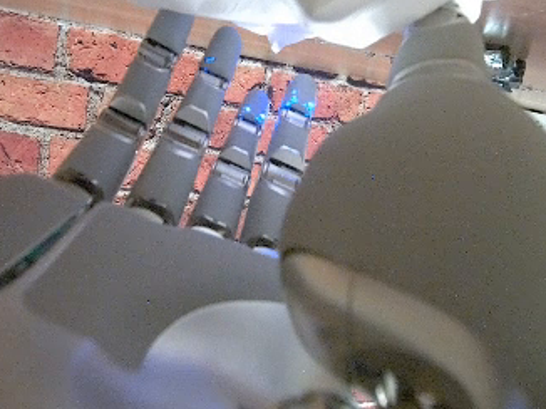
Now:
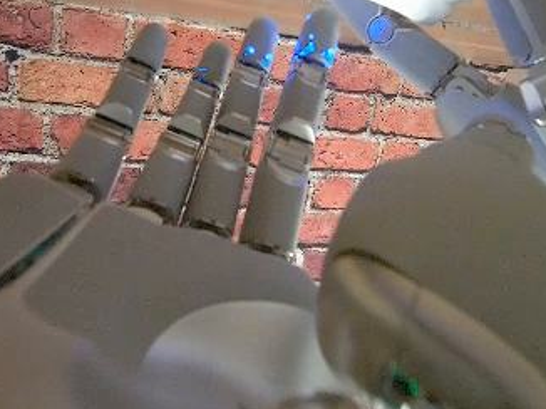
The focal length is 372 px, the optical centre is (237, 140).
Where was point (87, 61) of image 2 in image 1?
[11, 70]
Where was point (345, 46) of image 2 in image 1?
[303, 70]
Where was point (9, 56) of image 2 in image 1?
out of view
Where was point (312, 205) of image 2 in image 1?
hidden
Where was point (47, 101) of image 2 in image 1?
out of view
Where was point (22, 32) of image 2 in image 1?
out of view
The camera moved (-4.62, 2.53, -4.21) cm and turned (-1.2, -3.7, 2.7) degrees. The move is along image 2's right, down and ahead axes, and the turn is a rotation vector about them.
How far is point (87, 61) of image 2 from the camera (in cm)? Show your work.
Same point in image 1: (11, 70)
Lens distortion: small, but non-square pixels can throw off triangulation
Depth by eye: about 53.5 cm
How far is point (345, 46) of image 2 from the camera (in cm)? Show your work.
Same point in image 1: (303, 70)
Lens distortion: small, but non-square pixels can throw off triangulation
Depth by eye: about 64.1 cm
